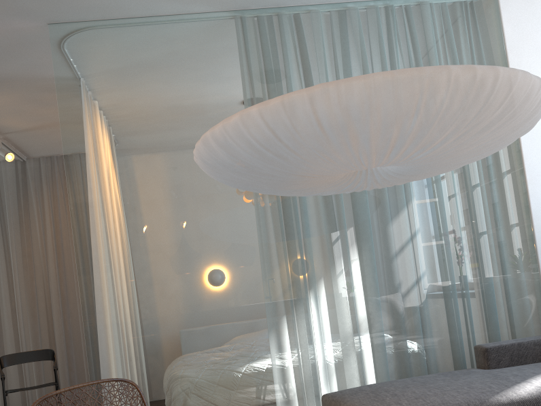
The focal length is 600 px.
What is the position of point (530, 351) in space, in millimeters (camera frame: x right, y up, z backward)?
(1488, -845, -3357)

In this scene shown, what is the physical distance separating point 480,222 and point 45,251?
14.9 feet

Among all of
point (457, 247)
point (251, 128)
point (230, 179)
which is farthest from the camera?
point (457, 247)

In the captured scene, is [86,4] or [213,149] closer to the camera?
[213,149]

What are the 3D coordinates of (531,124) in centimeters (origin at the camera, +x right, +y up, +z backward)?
(102, 30, -239)

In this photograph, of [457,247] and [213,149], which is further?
[457,247]

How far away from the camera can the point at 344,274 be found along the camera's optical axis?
3686 millimetres

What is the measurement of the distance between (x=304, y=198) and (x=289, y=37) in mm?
1021

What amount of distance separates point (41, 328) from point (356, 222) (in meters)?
4.07

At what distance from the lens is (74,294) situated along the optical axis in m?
6.35

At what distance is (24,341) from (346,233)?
4111 mm

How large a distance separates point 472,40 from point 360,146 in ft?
7.62

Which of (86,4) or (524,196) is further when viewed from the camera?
(524,196)

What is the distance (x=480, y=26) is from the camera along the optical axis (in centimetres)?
405

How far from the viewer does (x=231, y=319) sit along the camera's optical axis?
357 centimetres

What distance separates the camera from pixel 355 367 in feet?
11.8

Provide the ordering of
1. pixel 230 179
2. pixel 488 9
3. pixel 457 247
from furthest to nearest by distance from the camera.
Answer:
pixel 488 9 > pixel 457 247 > pixel 230 179

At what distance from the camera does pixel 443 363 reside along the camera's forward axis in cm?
366

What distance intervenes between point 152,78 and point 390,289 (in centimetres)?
195

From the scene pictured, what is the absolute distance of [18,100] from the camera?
489 cm

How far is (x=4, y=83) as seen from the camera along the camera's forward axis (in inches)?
178

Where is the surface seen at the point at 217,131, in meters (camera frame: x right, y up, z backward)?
(-0.19, 0.25, -2.20)

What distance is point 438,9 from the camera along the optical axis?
4038 millimetres
